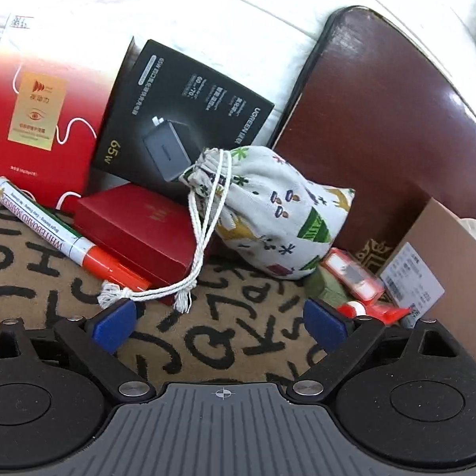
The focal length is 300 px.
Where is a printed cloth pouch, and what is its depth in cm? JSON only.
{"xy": [272, 216], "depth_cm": 18.0}
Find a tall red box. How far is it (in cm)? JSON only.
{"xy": [38, 120], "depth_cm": 16.2}
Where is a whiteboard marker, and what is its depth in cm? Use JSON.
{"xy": [63, 232], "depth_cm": 15.8}
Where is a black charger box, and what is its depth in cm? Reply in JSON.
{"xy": [185, 117], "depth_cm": 18.8}
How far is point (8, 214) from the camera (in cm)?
16.3
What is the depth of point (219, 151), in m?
0.175
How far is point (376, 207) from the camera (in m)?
0.284
